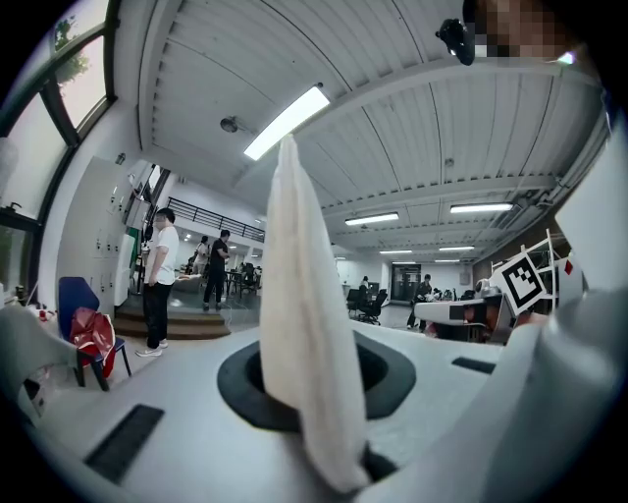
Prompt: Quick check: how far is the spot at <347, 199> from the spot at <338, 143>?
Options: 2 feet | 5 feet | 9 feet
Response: 5 feet

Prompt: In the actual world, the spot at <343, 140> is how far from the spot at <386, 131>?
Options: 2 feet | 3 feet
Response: 2 feet

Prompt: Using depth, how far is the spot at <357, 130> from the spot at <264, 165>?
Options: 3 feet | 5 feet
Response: 5 feet

